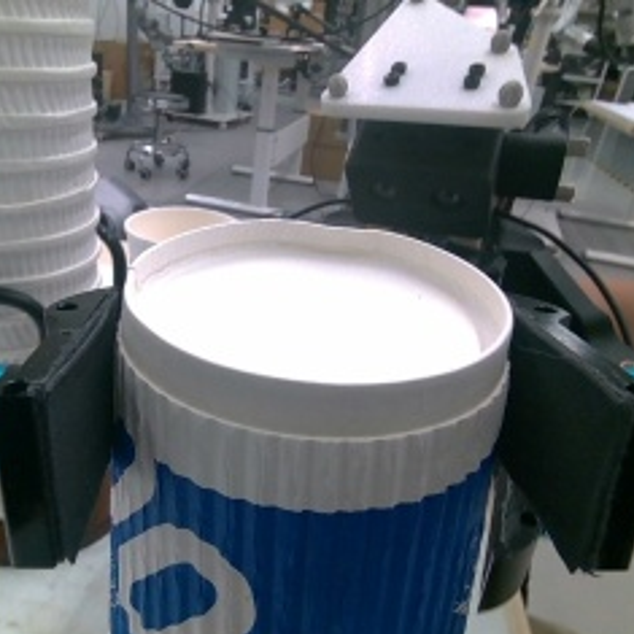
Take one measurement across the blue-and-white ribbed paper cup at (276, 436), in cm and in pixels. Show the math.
Real span ~ 5.1 cm
Edges: (128, 430), (490, 447)
Apparent span = sqrt((490 - 128)**2 + (447 - 430)**2) = 362 px
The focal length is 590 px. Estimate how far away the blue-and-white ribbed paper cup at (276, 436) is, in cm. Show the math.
Distance = focal length * real span / apparent span = 590 * 5.1 / 362 = 8.3 cm
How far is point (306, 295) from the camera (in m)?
0.097
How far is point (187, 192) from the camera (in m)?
3.058
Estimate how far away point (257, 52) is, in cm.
148.8
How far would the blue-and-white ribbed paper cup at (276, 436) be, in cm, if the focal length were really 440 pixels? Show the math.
Distance = focal length * real span / apparent span = 440 * 5.1 / 362 = 6.2 cm
